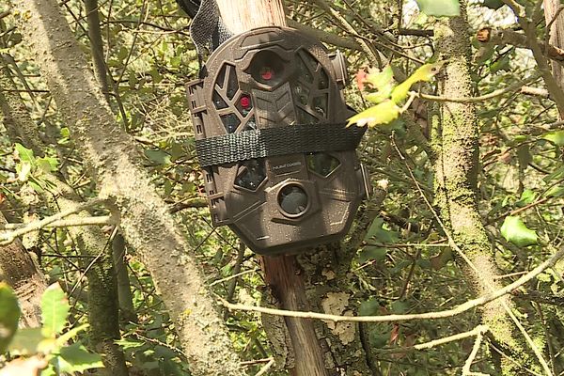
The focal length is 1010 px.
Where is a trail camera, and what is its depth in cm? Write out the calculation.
Pixel: (276, 140)
Opposite edges: (254, 29), (299, 249)
Apparent size = √((299 − 254)² + (249 − 29)²) = 225 px
Actual size ≈ 14.5 cm
Distance = focal length × actual size / apparent size = 1010 × 14.5 / 225 = 65.1 cm
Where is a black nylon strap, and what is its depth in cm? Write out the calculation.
Pixel: (276, 142)
Opposite edges: (195, 149), (363, 133)
Apparent size = √((363 − 195)² + (149 − 133)²) = 169 px
Actual size ≈ 10.8 cm
Distance = focal length × actual size / apparent size = 1010 × 10.8 / 169 = 64.5 cm
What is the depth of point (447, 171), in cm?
73.3
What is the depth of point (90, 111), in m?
0.579
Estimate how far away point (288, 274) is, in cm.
68.4
